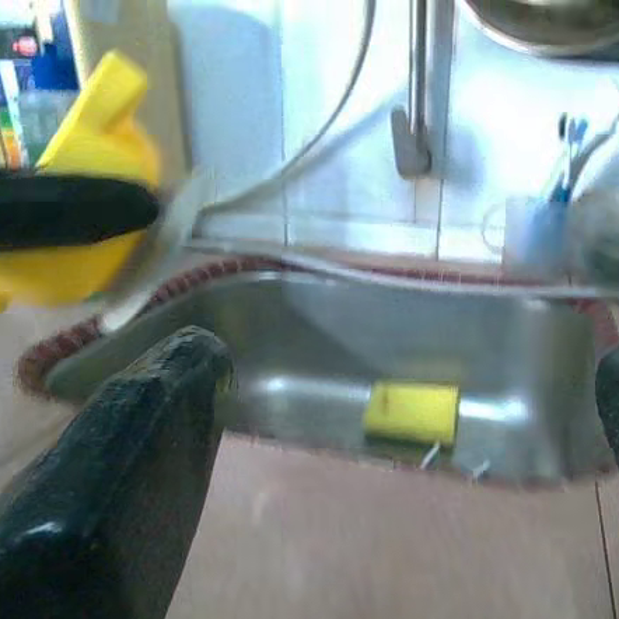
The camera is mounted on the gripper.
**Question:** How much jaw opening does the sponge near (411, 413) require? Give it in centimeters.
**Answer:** Around 9.7cm across.

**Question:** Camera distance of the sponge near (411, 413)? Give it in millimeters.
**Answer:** Looks like 591mm.

